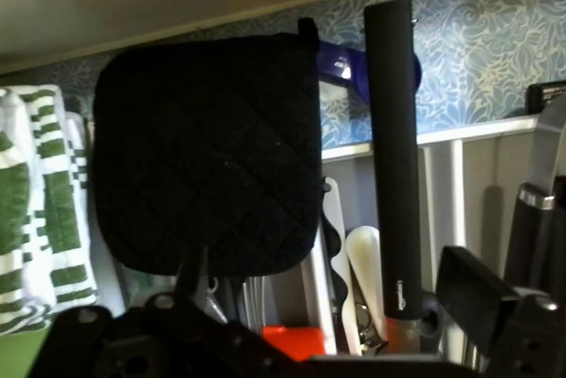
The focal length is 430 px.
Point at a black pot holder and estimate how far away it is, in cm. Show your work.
Location: (208, 153)
Edges: (202, 41), (211, 274)
Span in pixels = √((211 − 202)² + (274 − 41)²) = 233 px
Actual span ≈ 16.7 cm
Depth = focal length × actual span / span in pixels = 430 × 16.7 / 233 = 30.8 cm
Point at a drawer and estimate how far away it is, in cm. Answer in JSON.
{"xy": [478, 70], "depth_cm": 31.9}
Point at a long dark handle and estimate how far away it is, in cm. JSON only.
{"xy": [393, 159], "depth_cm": 28.5}
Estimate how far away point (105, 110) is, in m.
0.320
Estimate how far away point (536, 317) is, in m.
0.108
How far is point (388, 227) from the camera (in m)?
0.305
